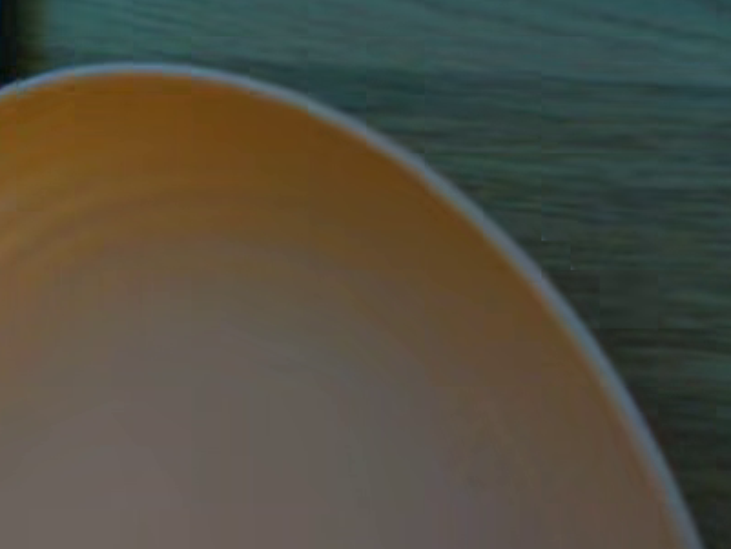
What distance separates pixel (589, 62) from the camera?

about 17.2 centimeters

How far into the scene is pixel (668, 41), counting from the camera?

about 16.6 centimeters

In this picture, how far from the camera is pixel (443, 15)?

about 18.2 centimeters

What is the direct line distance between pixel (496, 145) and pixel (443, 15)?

about 2.4 centimeters

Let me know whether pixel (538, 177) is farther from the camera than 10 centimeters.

yep

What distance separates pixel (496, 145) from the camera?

about 17.8 centimeters

